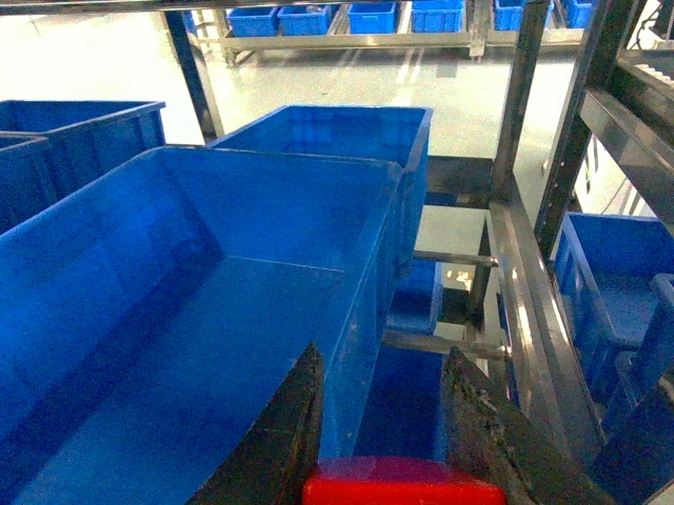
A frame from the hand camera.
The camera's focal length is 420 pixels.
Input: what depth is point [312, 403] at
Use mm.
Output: 79 mm
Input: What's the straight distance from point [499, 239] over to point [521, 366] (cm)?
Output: 28.0 cm
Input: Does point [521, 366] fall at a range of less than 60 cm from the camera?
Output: yes
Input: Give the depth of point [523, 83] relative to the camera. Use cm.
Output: 77.4 cm
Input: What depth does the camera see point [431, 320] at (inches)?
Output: 41.5 in
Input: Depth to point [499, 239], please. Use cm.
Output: 71.4 cm
